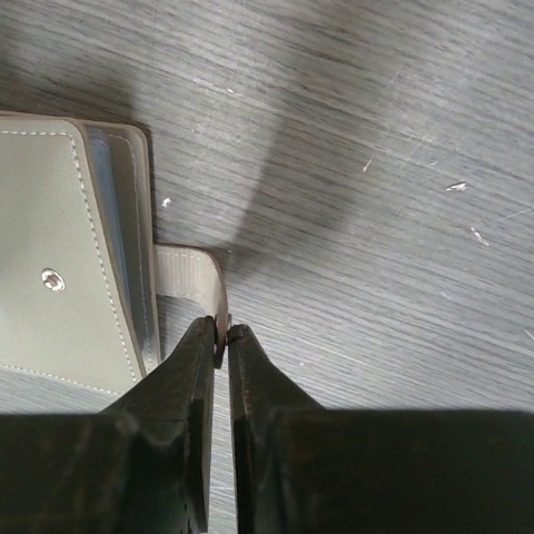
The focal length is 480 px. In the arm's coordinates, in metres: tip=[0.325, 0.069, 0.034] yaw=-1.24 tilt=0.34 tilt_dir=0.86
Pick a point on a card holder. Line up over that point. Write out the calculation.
Card holder: pixel (35, 184)
Spot straight below the gripper: (231, 298)
Offset right in the image ≈ -0.053 m
Offset up in the image ≈ 0.045 m
Image right, in the arm's axes = (cos(yaw), sin(yaw)) = (cos(-1.24), sin(-1.24)) = (0.325, -0.946)
Image up, in the arm's axes = (-sin(yaw), cos(yaw)) = (0.946, 0.325)
Move = offset right × image right + offset up × image up = -0.053 × (0.325, -0.946) + 0.045 × (0.946, 0.325) = (0.025, 0.065) m
New position = tip + move = (0.325, 0.069) + (0.025, 0.065) = (0.350, 0.134) m
Length of the move = √(0.025² + 0.065²) = 0.070 m
Lined up already (within 0.02 m)? 0.070 ≥ 0.02, so no
